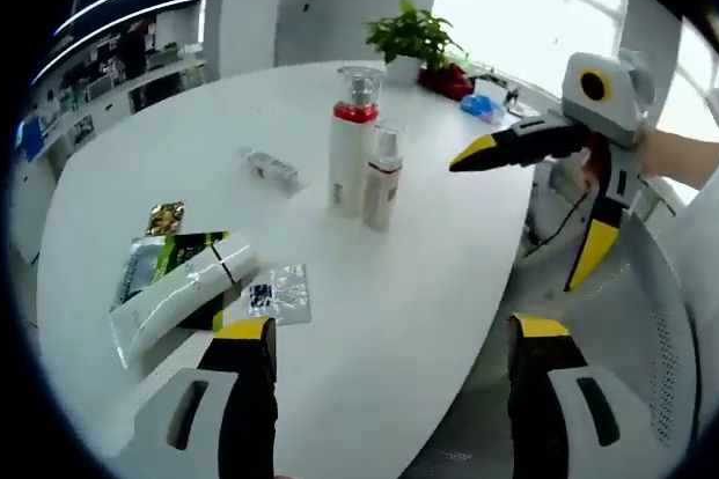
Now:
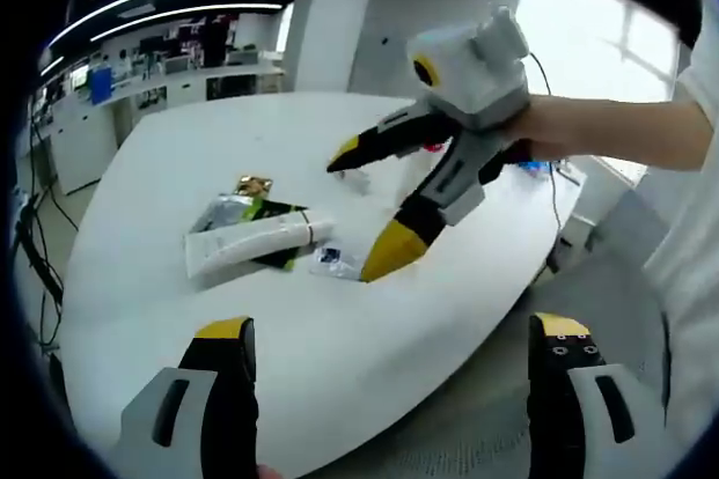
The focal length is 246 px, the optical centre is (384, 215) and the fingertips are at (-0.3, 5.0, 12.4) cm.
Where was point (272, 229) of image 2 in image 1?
[182, 284]
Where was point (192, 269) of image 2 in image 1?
[124, 357]
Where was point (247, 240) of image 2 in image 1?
[161, 306]
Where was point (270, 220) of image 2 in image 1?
[181, 269]
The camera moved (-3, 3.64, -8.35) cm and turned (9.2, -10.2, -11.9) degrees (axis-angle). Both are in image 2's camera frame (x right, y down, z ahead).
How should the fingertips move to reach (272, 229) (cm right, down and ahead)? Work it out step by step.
Same point in image 1: (182, 284)
Lens distortion: too large to triangulate
Depth ≈ 25.8 cm
Right of the camera ≈ -12.7 cm
Down from the camera ≈ 1.6 cm
Offset = (right, down, depth) - fingertips = (-12.7, 1.6, 25.8) - (-0.3, 5.0, 12.4) = (-12.4, -3.4, 13.4) cm
Between the fingers? no
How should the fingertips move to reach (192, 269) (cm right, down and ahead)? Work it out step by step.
Same point in image 1: (124, 357)
Lens distortion: too large to triangulate
Depth ≈ 19.5 cm
Right of the camera ≈ -20.1 cm
Down from the camera ≈ 5.6 cm
Offset = (right, down, depth) - fingertips = (-20.1, 5.6, 19.5) - (-0.3, 5.0, 12.4) = (-19.8, 0.6, 7.1) cm
Between the fingers? no
